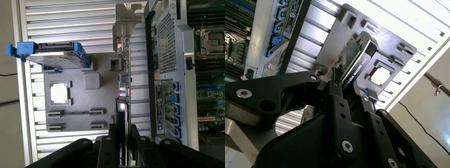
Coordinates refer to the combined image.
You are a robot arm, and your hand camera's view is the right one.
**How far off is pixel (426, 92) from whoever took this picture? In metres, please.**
1.48m

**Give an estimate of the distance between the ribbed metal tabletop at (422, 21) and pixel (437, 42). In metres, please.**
0.07m

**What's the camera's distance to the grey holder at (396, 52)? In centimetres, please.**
36cm

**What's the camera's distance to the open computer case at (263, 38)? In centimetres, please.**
18cm

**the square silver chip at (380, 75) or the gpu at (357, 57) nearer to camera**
the gpu

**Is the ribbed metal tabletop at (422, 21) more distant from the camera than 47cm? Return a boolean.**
false

